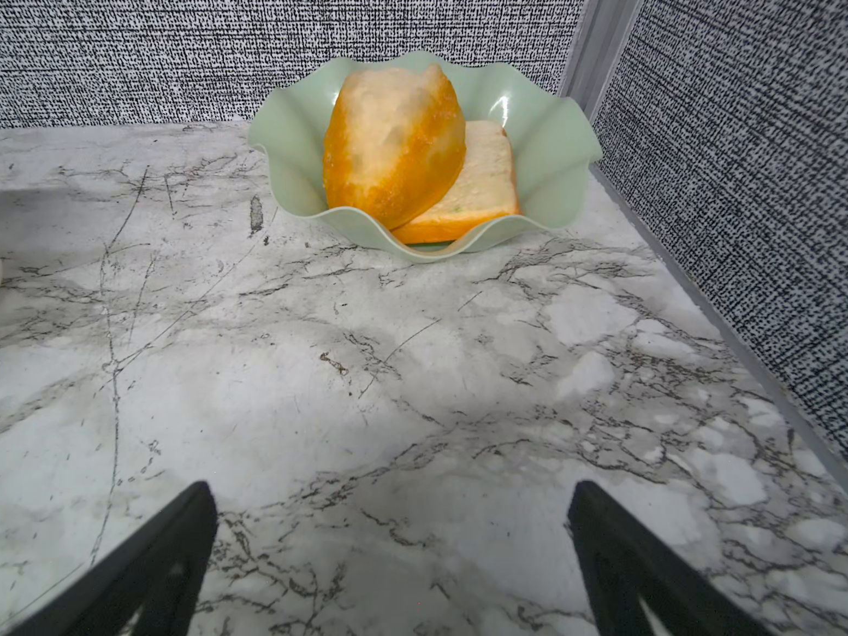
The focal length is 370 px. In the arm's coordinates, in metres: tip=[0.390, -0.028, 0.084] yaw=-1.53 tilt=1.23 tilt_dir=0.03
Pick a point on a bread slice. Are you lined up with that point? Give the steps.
Bread slice: pixel (486, 178)
Going straight down, the gripper lands at: (393, 566)
Gap right in the image: about 0.055 m
Gap up in the image: about 0.179 m
Image right, in the arm's axes = (cos(yaw), sin(yaw)) = (cos(-1.53), sin(-1.53)) = (0.041, -0.999)
Image up, in the arm's axes = (-sin(yaw), cos(yaw)) = (0.999, 0.041)
Move = gap right * image right + gap up * image up = 0.055 * (0.041, -0.999) + 0.179 * (0.999, 0.041) = (0.181, -0.048) m
New position = tip + move = (0.390, -0.028) + (0.181, -0.048) = (0.571, -0.076) m
Distance to move = sqrt(0.181^2 + (-0.048)^2) = 0.187 m
Lined up (within 0.02 m)? 0.187 >= 0.02, so no
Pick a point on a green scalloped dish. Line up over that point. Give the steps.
Green scalloped dish: pixel (281, 128)
Going straight down, the gripper lands at: (393, 566)
Gap right in the image: about -0.082 m
Gap up in the image: about 0.229 m
Image right, in the arm's axes = (cos(yaw), sin(yaw)) = (cos(-1.53), sin(-1.53)) = (0.041, -0.999)
Image up, in the arm's axes = (-sin(yaw), cos(yaw)) = (0.999, 0.041)
Move = gap right * image right + gap up * image up = -0.082 * (0.041, -0.999) + 0.229 * (0.999, 0.041) = (0.225, 0.091) m
New position = tip + move = (0.390, -0.028) + (0.225, 0.091) = (0.615, 0.063) m
Distance to move = sqrt(0.225^2 + 0.091^2) = 0.243 m
Lined up before moving (within 0.02 m)? 0.243 >= 0.02, so no
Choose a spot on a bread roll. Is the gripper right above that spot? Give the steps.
Bread roll: pixel (394, 145)
Going straight down, the gripper lands at: (393, 566)
Gap right in the image: about -0.002 m
Gap up in the image: about 0.172 m
Image right, in the arm's axes = (cos(yaw), sin(yaw)) = (cos(-1.53), sin(-1.53)) = (0.041, -0.999)
Image up, in the arm's axes = (-sin(yaw), cos(yaw)) = (0.999, 0.041)
Move = gap right * image right + gap up * image up = -0.002 * (0.041, -0.999) + 0.172 * (0.999, 0.041) = (0.172, 0.009) m
New position = tip + move = (0.390, -0.028) + (0.172, 0.009) = (0.562, -0.019) m
Distance to move = sqrt(0.172^2 + 0.009^2) = 0.172 m
Lined up (within 0.02 m)? 0.172 >= 0.02, so no
